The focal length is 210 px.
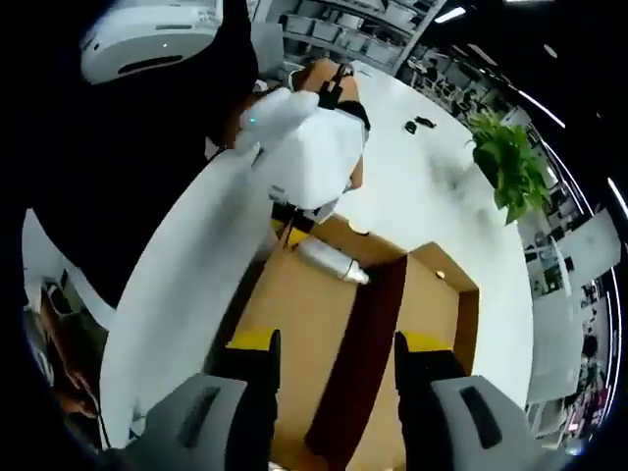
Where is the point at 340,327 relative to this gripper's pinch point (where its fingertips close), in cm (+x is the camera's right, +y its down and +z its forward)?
(0.4, 7.1, 15.1)

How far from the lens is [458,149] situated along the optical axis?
82.8cm

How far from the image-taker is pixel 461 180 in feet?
1.819

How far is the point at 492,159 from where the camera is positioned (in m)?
0.410

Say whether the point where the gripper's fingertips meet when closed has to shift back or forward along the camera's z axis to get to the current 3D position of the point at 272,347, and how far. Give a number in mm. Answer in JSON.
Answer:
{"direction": "back", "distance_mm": 44}

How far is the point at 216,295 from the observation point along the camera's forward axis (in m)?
0.242

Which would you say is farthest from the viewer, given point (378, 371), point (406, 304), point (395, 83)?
point (395, 83)

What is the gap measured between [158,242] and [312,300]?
0.257 m

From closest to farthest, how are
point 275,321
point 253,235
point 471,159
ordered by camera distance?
point 275,321
point 253,235
point 471,159

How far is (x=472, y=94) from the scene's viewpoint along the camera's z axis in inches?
134.62

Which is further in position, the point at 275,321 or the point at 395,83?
the point at 395,83

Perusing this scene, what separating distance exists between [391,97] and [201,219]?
1.016 meters

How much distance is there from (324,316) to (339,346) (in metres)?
0.050

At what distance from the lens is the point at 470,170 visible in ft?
1.680

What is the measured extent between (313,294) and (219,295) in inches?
5.27

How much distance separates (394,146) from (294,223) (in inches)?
19.01

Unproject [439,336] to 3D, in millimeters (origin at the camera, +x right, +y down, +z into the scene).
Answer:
(155, 137, 239)

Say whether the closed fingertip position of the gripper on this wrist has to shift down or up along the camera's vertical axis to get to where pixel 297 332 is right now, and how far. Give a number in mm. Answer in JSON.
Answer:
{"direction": "down", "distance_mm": 70}

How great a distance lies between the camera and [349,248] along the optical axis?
29.0cm

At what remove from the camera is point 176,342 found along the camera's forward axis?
19.1 centimetres

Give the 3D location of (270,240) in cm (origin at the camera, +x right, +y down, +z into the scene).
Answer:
(-9.0, 0.3, 30.5)

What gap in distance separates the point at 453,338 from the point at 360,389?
175 mm

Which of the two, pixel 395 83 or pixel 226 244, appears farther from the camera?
pixel 395 83

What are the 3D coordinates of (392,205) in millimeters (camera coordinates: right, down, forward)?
(135, -73, 431)

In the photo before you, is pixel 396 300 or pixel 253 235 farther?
pixel 253 235

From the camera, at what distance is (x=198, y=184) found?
302 millimetres

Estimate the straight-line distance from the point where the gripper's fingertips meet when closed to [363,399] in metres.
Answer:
0.132
